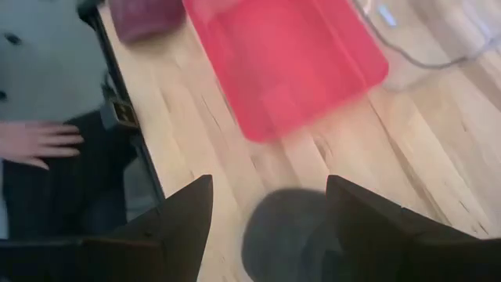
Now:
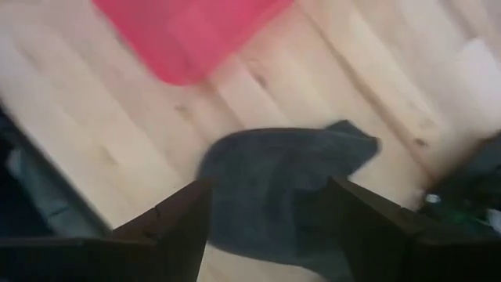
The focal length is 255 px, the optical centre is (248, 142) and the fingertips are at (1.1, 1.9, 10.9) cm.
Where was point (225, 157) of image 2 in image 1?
[278, 204]
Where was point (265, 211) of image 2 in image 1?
[300, 262]
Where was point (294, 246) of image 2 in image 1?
out of view
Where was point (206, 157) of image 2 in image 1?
[263, 200]
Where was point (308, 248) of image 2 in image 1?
out of view
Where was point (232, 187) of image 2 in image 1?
[277, 231]
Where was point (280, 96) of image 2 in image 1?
[334, 167]
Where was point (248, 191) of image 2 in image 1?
[290, 239]
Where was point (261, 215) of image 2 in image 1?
[295, 263]
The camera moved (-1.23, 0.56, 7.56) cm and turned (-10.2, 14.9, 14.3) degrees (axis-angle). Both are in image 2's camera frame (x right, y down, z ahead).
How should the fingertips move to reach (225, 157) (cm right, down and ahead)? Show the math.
Match in image 1: (278, 204)
Lens distortion: small
With the camera's turn undone = (278, 204) rotated by (10.2, -14.9, -14.3) degrees = (220, 157)
Parallax in x = 220 - 225 = -5 px, too small to triangulate
Depth by eye ≈ 27.9 cm
Right of the camera = (x - centre x) * depth / focal length = (225 - 248) * 27.9 / 255 = -2.5 cm
Down from the camera = (y - centre y) * depth / focal length = (157 - 142) * 27.9 / 255 = 1.6 cm
Offset = (right, down, depth) - fingertips = (-2.5, 1.6, 27.9) - (1.1, 1.9, 10.9) = (-3.6, -0.3, 17.0) cm
Is that point where the fingertips would close? no
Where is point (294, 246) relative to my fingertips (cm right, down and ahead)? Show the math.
Match in image 1: out of view, so can't triangulate
Depth by eye ≈ 28.0 cm
Right of the camera ≈ 5.2 cm
Down from the camera ≈ 11.5 cm
Offset = (right, down, depth) - fingertips = (5.2, 11.5, 28.0) - (1.1, 1.9, 10.9) = (4.1, 9.6, 17.1) cm
Is that point where the fingertips would close? no
